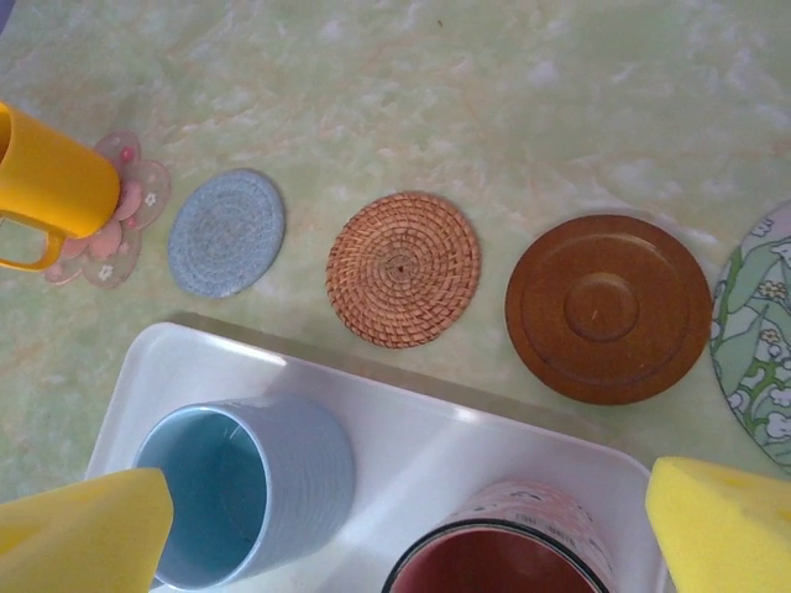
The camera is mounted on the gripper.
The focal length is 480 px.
sideways move to the pink cup near (519, 550) - 63 mm to the right
sideways move to the blue cup near (235, 488) - 111 mm to the left
sideways move to the white tray near (494, 439) - 54 mm to the right
vertical end effector jog to the blue cup near (235, 488) in wrist frame - 177 mm down
